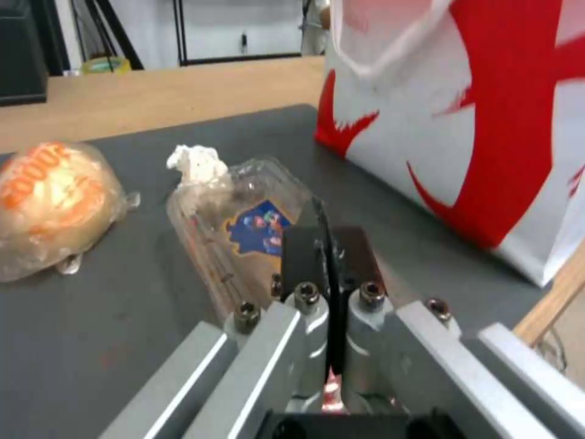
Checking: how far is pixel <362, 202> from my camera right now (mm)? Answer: Around 316 mm.
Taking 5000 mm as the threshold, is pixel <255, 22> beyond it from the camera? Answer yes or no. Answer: No.
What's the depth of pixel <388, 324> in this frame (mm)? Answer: Around 86 mm.
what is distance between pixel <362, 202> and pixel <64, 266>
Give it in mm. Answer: Around 265 mm.
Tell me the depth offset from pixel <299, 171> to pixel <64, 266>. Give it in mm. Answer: Around -134 mm.
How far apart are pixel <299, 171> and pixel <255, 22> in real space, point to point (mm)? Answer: Around 3105 mm.
